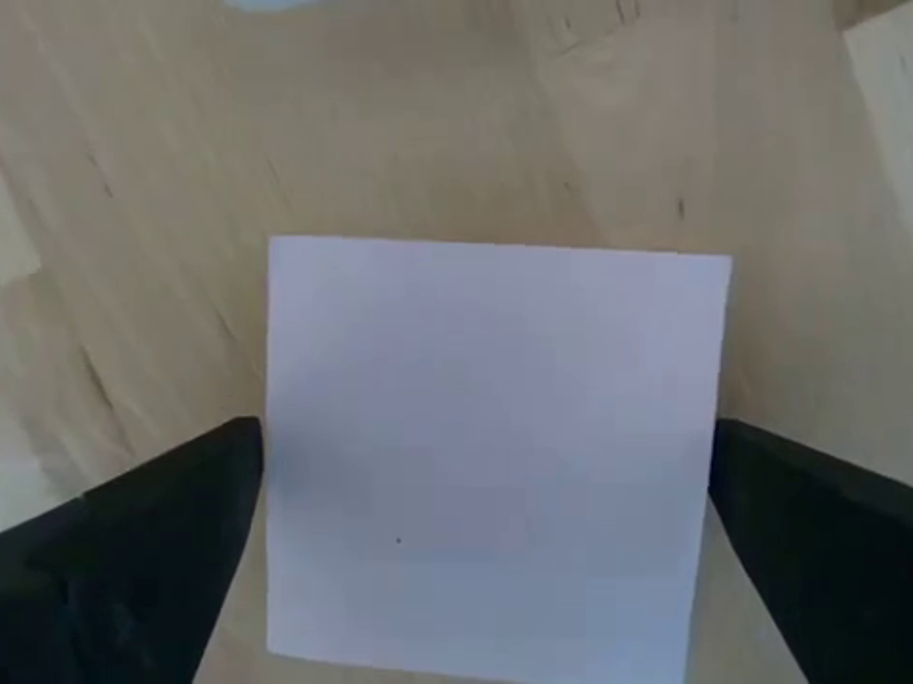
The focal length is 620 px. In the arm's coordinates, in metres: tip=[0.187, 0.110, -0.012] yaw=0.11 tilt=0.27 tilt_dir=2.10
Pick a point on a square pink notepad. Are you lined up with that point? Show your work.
Square pink notepad: at (495, 453)
Spot straight below the gripper: (490, 449)
Gap right in the image ~ 0.001 m
Gap up in the image ~ 0.000 m
Image right, in the arm's axes = (cos(yaw), sin(yaw)) = (cos(0.11), sin(0.11)) = (0.994, 0.110)
Image up, in the arm's axes = (-sin(yaw), cos(yaw)) = (-0.110, 0.994)
Move = gap right * image right + gap up * image up = 0.001 * (0.994, 0.110) + 0.000 * (-0.110, 0.994) = (0.001, 0.000) m
Target = tip + move = (0.187, 0.110) + (0.001, 0.000) = (0.188, 0.110) m
Distance to move = sqrt(0.001**2 + 0.000**2) = 0.001 m
Lined up (within 0.02 m)? 0.001 < 0.02, so yes
